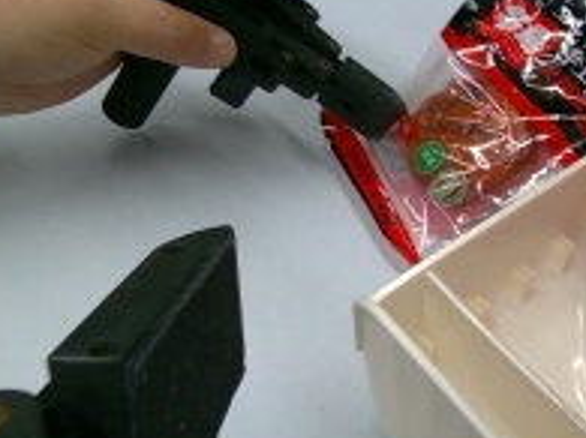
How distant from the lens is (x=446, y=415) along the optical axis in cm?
16.2

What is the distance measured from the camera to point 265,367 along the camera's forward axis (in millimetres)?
264

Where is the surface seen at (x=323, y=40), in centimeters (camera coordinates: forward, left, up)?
(32.0, -1.5, 8.7)

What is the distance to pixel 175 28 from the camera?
27.9cm

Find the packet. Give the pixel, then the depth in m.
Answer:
(494, 97), 0.307 m

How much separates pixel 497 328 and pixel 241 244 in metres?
0.124

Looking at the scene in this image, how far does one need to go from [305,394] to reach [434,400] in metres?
0.098

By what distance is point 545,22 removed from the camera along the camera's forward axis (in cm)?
30.4

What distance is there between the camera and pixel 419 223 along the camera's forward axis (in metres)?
0.299

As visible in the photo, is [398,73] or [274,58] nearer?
[274,58]

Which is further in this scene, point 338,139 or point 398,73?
point 398,73

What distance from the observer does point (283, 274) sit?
11.68 inches

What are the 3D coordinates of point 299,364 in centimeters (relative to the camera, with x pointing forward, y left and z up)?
(26.4, -0.3, -5.8)

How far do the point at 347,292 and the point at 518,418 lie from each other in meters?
0.110

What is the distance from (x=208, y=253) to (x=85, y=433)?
0.030m

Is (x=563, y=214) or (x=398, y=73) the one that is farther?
(x=398, y=73)

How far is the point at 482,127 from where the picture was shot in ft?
1.005

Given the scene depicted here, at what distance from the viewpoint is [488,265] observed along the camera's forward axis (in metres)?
0.242
